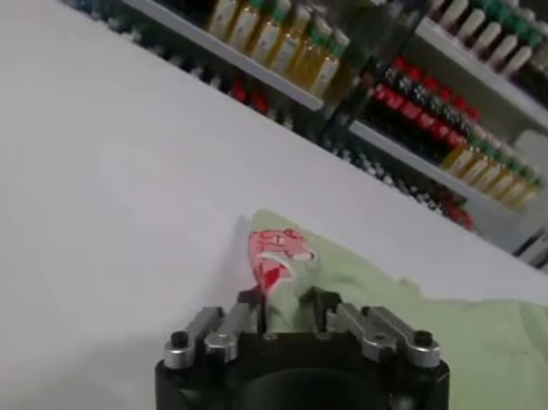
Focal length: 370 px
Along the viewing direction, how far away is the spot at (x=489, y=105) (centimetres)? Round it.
164 cm

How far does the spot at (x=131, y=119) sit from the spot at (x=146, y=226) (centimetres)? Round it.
14 cm

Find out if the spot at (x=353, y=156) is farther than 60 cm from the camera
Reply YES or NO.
YES

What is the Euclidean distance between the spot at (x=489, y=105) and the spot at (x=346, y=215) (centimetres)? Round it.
157 cm

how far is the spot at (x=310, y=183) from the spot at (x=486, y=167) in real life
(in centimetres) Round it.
126 cm

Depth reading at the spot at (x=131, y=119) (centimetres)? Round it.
33 cm

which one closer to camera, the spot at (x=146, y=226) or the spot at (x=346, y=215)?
the spot at (x=146, y=226)

